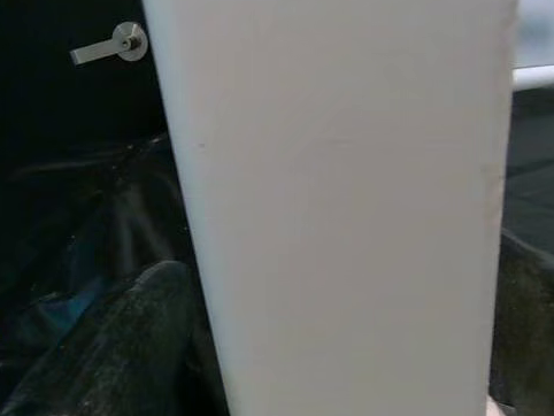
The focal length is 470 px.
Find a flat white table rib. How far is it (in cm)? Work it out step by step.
Pixel: (337, 217)
Edge pixels: (187, 217), (501, 217)
Apparent span = 501 - 187 = 314 px
Physical span ≈ 4.1 cm
Depth = focal length × physical span / apparent span = 470 × 4.1 / 314 = 6.1 cm
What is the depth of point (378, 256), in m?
0.062
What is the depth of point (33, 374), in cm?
6.2
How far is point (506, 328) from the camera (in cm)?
8.1
